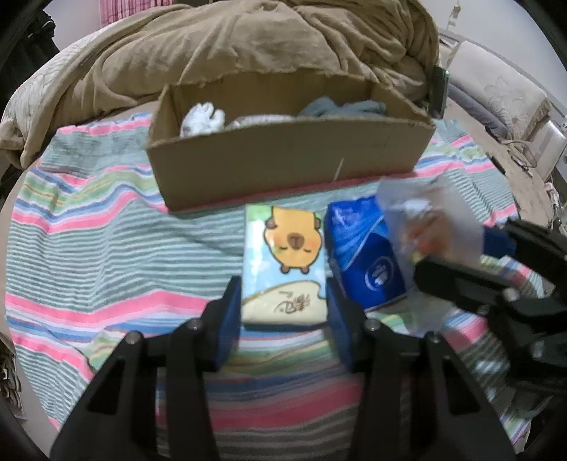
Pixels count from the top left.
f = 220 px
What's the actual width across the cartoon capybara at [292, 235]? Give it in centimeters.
About 3.1 centimeters.
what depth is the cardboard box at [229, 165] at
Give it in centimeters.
About 13.8 centimeters.
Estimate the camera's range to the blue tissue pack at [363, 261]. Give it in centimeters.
About 12.4 centimeters.
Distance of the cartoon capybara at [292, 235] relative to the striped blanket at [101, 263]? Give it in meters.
About 0.154 meters.
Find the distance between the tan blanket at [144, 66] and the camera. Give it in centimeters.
About 26.7 centimeters.
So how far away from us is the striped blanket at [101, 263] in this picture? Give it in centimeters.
About 13.0 centimeters.
